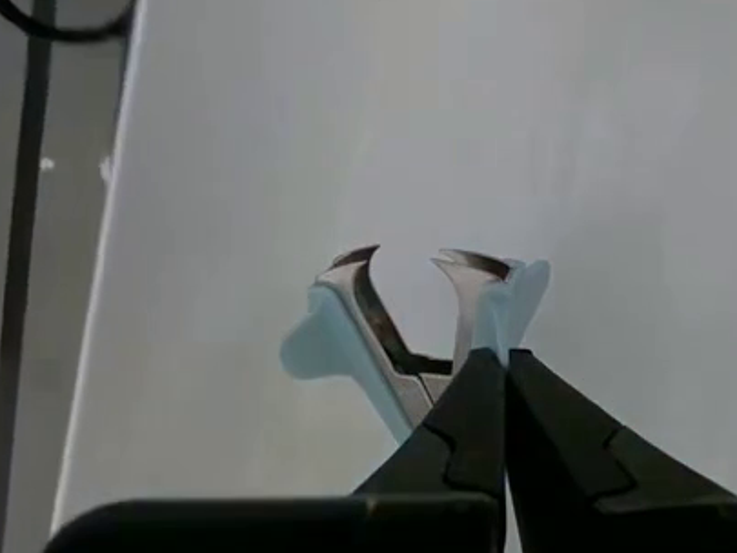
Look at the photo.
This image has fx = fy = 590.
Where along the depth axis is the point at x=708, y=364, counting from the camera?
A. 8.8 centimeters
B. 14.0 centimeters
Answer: B. 14.0 centimeters
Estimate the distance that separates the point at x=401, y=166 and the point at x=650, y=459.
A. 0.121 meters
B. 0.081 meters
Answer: A. 0.121 meters
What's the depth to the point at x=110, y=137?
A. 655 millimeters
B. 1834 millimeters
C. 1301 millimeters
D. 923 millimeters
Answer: C. 1301 millimeters
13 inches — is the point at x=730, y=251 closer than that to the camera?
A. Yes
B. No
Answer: A. Yes
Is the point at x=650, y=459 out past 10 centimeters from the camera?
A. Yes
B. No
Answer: B. No
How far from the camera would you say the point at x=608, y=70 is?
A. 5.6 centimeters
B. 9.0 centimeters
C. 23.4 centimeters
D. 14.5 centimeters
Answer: D. 14.5 centimeters
